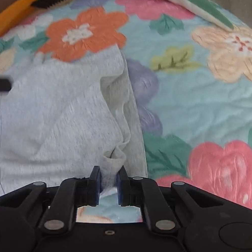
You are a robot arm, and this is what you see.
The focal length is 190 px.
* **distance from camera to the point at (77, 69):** 227 millimetres
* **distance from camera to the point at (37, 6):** 368 millimetres
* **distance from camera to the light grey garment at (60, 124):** 172 millimetres
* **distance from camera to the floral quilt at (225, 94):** 192 millimetres
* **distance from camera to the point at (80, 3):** 357 millimetres
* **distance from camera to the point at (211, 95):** 195 millimetres
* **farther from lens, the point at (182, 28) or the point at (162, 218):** the point at (182, 28)
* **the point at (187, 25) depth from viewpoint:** 253 millimetres
